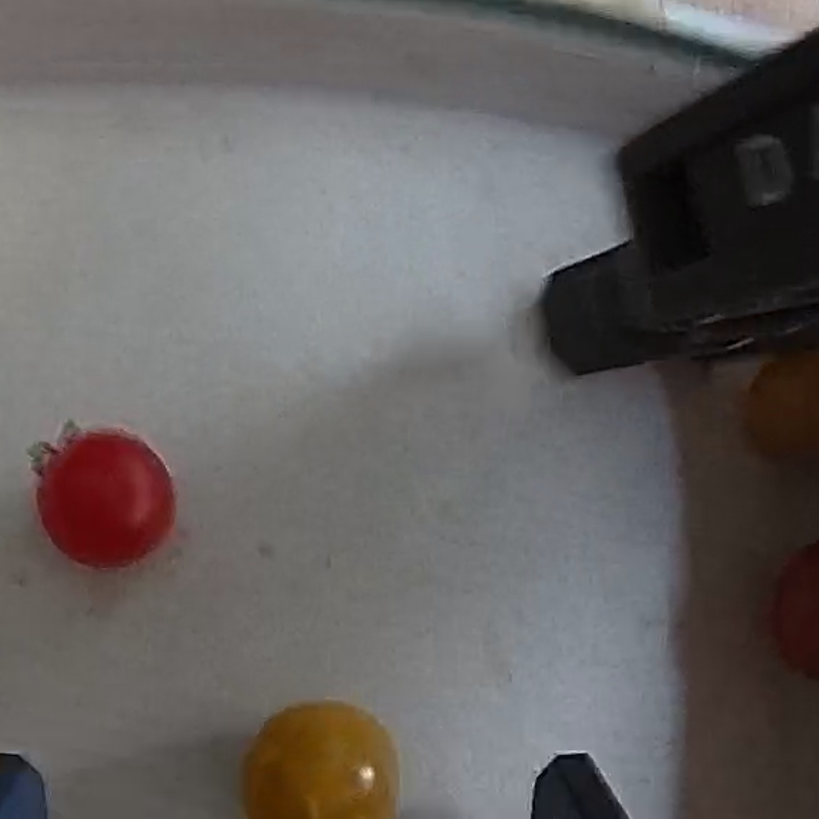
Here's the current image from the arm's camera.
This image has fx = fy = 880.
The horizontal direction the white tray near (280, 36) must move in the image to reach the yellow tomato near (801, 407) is right.
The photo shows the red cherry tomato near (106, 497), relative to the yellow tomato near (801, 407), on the left.
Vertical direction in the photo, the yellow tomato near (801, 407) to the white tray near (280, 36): up.
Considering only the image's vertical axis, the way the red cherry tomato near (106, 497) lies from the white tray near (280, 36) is down.
